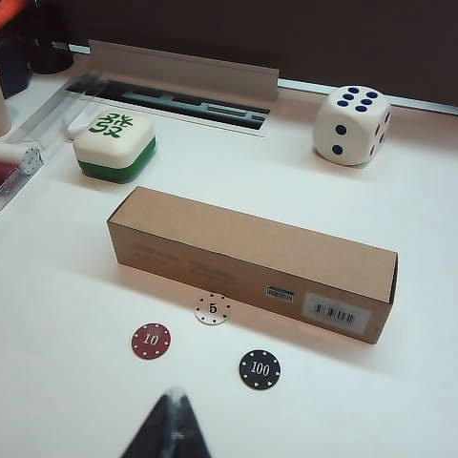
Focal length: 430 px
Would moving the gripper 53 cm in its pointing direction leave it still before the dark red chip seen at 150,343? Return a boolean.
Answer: False
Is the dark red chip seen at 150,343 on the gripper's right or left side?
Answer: Left.
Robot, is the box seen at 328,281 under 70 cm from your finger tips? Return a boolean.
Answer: True
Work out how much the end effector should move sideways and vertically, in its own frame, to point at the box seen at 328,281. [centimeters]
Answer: Right: 10.8 cm, down: 16.8 cm.
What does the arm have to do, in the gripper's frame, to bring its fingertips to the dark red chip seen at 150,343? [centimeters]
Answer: Left: 6.0 cm, down: 24.2 cm, forward: 24.5 cm.
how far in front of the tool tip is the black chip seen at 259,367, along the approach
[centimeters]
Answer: About 22.0 cm.
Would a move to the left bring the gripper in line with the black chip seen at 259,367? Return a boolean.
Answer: False
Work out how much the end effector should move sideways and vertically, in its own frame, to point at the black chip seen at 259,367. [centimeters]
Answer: Right: 4.7 cm, down: 24.6 cm.
